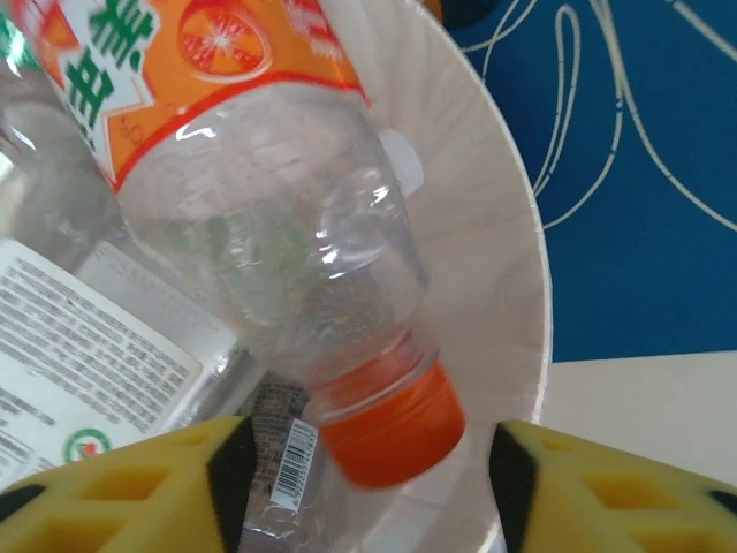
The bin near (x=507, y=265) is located 114 mm from the end effector's fingertips.
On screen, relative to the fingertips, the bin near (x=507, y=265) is higher.
